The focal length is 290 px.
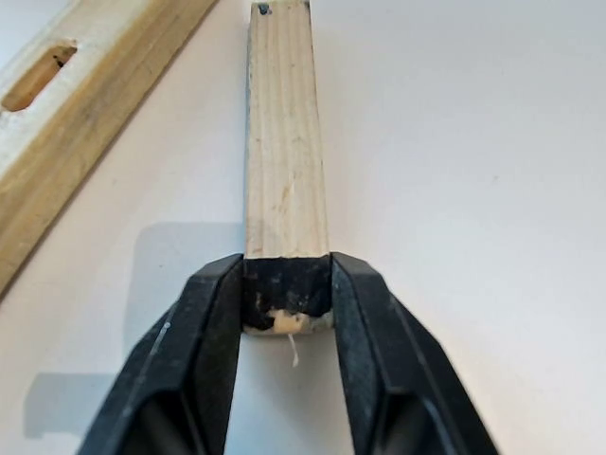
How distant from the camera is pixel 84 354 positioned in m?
0.098

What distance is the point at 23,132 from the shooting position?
9.2 centimetres

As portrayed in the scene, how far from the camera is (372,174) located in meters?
0.124

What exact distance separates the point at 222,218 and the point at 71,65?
77 millimetres

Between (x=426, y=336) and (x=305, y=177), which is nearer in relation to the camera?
(x=426, y=336)

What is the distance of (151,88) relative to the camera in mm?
135

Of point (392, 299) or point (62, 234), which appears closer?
point (392, 299)

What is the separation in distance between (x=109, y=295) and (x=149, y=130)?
0.238 ft

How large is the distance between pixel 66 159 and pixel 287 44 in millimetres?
99

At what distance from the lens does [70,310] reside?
0.102 metres

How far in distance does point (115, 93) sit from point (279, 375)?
125 mm

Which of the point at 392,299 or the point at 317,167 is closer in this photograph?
the point at 392,299

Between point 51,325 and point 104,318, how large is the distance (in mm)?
18

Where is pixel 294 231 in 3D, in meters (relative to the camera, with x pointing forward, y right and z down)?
(0.096, -0.002, -0.004)

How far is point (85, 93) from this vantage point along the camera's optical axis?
0.335ft

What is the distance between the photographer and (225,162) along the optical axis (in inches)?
4.89

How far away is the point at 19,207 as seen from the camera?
92 millimetres

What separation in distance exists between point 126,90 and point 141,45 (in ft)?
0.064

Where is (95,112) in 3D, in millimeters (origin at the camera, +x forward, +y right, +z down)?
(109, -77, -50)

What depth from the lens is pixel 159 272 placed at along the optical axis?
0.108 metres

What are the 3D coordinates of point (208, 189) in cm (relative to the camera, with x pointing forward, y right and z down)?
(12.0, -3.8, -2.3)
